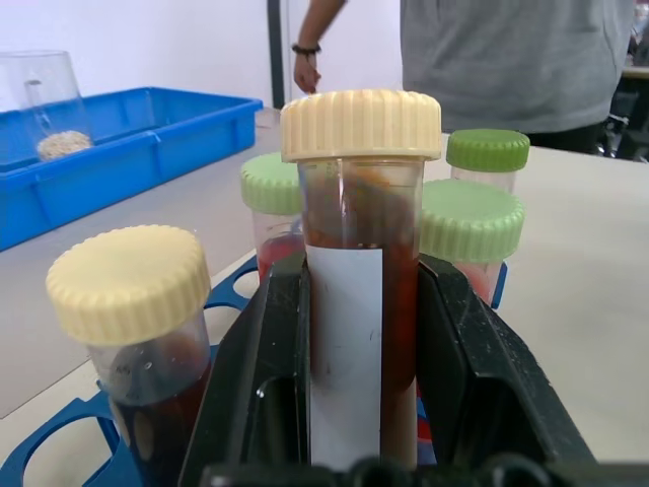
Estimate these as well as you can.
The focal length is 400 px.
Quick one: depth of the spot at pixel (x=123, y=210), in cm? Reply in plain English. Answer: The spot at pixel (x=123, y=210) sits 39.9cm from the camera.
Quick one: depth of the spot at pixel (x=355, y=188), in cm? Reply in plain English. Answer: The spot at pixel (x=355, y=188) sits 7.2cm from the camera.
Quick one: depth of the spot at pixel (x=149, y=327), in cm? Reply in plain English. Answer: The spot at pixel (x=149, y=327) sits 8.4cm from the camera.
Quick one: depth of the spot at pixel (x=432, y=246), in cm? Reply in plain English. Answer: The spot at pixel (x=432, y=246) sits 12.1cm from the camera.
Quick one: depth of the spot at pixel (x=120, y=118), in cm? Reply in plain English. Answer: The spot at pixel (x=120, y=118) sits 56.9cm from the camera.
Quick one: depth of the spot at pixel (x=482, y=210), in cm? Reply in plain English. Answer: The spot at pixel (x=482, y=210) sits 12.0cm from the camera.
